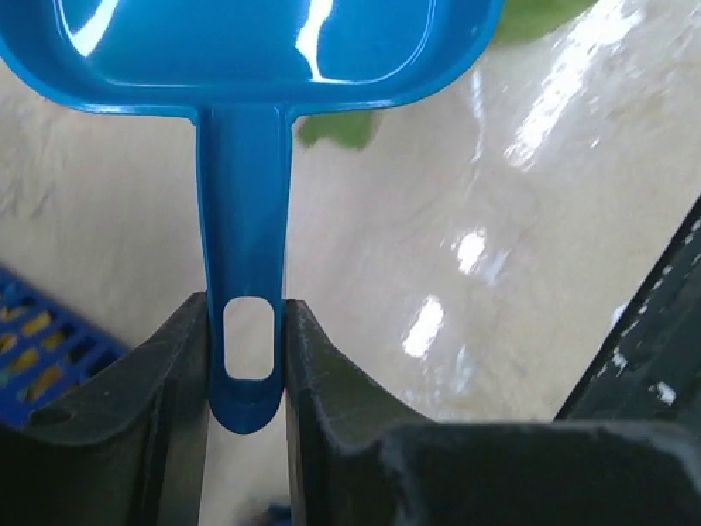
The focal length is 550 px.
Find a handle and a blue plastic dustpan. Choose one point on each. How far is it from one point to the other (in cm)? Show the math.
Handle: at (244, 144), depth ≈ 12.8 cm
Blue plastic dustpan: at (240, 3), depth ≈ 13.7 cm
Offset across the image ≈ 3.7 cm
Depth offset = 13.7 - 12.8 = 0.9 cm
Straight-line distance = √(offset across the image² + depth offset²) = √(3.7² + 0.9²) = 3.8 cm
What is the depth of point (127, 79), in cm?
14.1
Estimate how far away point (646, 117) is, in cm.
26.4
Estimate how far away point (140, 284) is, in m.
0.34
